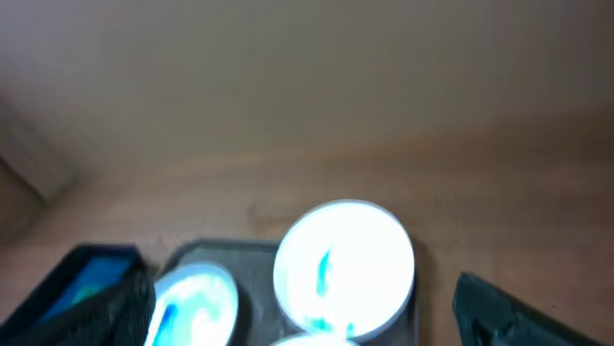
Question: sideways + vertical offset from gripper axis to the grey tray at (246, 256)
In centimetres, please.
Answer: The in-plane displacement from the gripper axis to the grey tray at (246, 256) amounts to 9.7 centimetres to the left and 26.3 centimetres down.

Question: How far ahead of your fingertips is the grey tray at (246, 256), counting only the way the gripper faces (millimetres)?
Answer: The forward offset of the grey tray at (246, 256) from the gripper's fingertips along the tool axis is 330 millimetres.

